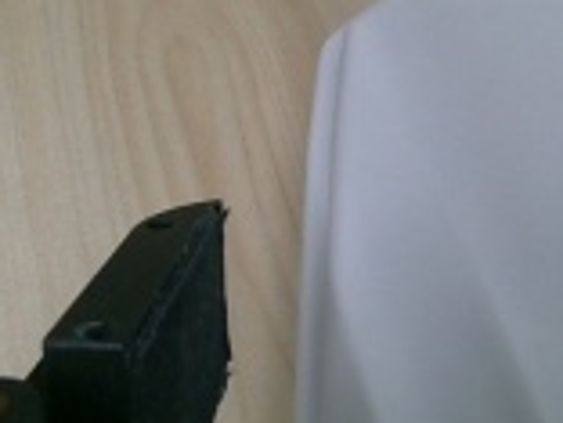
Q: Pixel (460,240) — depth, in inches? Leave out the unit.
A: 5.4
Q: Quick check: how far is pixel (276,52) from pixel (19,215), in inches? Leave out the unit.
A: 2.7
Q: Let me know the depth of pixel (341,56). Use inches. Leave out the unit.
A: 6.2
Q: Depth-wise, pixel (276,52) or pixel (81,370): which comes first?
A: pixel (81,370)
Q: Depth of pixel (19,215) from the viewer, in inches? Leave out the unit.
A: 6.8
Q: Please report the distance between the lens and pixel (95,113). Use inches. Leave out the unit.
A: 7.2
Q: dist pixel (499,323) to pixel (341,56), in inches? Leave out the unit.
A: 2.5
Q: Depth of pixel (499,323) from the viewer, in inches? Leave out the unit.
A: 5.1
